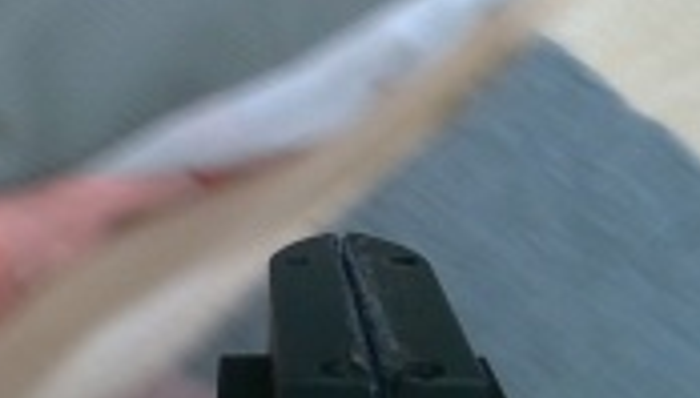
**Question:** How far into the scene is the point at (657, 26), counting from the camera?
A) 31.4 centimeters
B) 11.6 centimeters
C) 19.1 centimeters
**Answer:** C

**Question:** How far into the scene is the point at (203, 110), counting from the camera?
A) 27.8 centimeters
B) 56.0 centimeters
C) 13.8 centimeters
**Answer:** C

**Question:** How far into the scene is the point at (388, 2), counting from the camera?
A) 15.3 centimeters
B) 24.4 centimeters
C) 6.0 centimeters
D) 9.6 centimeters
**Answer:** A

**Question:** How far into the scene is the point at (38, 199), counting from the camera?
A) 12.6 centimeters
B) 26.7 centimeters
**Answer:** A

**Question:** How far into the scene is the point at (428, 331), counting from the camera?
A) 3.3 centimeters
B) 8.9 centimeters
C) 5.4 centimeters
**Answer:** B

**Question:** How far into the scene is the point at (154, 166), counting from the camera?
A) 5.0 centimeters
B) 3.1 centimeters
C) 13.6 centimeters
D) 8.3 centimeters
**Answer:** C

